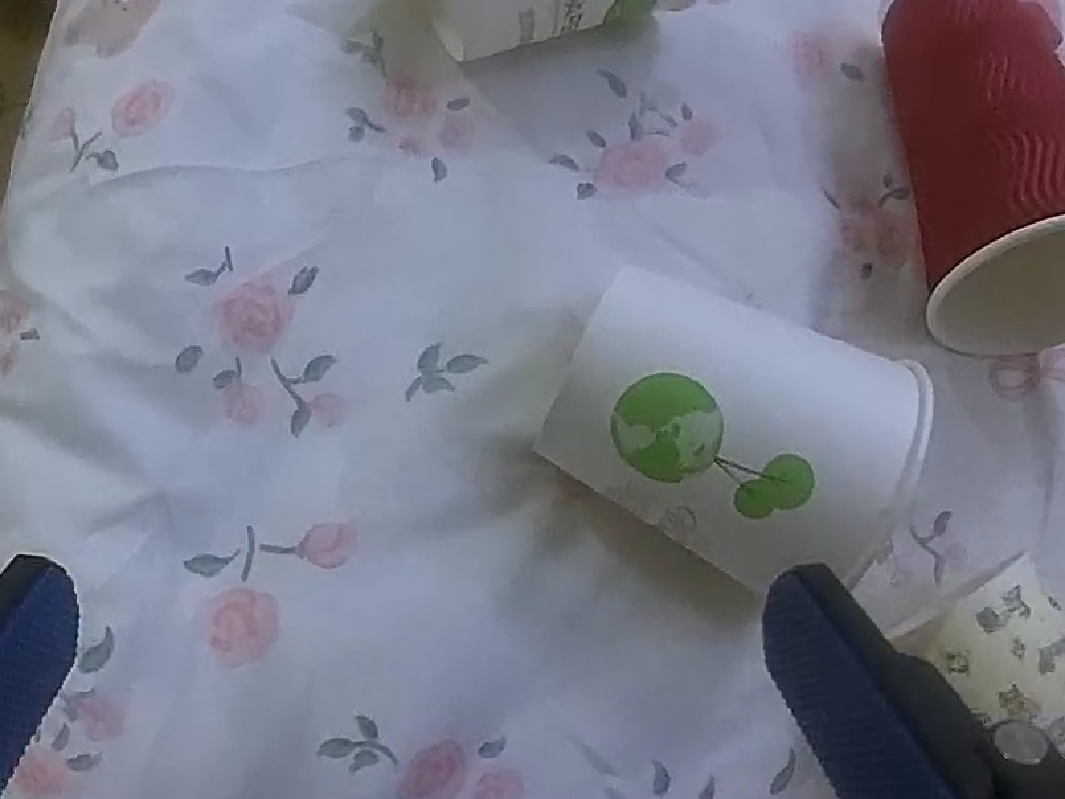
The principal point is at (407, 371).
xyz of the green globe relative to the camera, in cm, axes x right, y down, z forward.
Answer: (5.3, 2.0, 17.0)
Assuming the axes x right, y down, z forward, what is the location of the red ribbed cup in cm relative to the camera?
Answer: (17.1, -5.0, 18.8)
